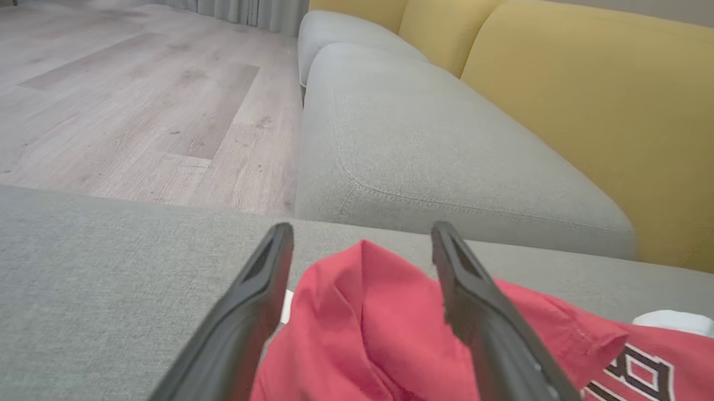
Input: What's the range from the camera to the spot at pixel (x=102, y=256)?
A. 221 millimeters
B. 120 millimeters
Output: A.
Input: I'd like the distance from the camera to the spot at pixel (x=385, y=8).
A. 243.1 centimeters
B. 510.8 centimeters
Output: A.
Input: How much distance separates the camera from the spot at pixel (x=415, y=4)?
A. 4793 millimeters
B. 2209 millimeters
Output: B.
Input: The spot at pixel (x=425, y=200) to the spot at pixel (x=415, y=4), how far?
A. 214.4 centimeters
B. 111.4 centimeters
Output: A.
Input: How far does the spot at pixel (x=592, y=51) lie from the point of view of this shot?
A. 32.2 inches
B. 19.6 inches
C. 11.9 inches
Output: A.
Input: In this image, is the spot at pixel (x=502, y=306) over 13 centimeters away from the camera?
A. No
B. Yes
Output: A.
